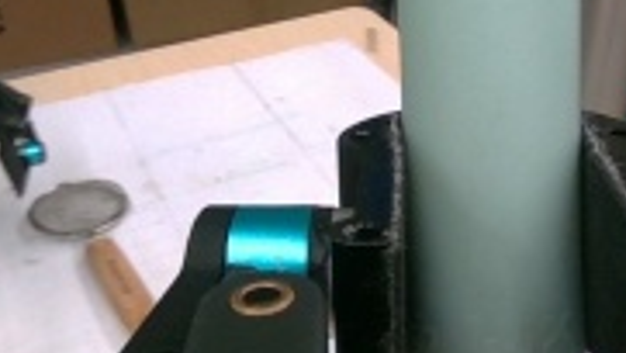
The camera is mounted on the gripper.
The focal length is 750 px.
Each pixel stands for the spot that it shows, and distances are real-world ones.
> Checking: how far is the point at 447,119 from the point at 444,347?
2.8 centimetres
> Checking: how far is the point at 482,337 from the point at 205,136?
61.8 centimetres
> Checking: how far is the point at 77,105 from the point at 212,60?
16.2 centimetres
> Give me the range from the camera to the point at 444,347.
9.1 centimetres
